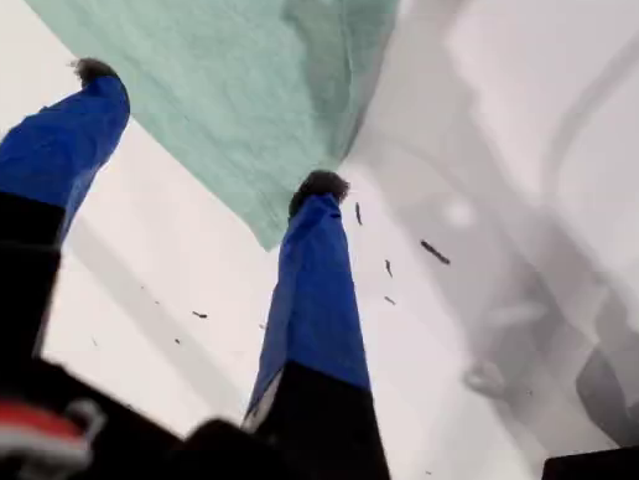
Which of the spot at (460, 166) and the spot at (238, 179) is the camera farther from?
The spot at (238, 179).

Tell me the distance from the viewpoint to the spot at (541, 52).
21.7 cm.

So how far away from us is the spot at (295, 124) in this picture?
26.8 cm.

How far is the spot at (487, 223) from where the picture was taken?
24.8 cm.

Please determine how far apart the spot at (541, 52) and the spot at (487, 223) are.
6.8 cm.

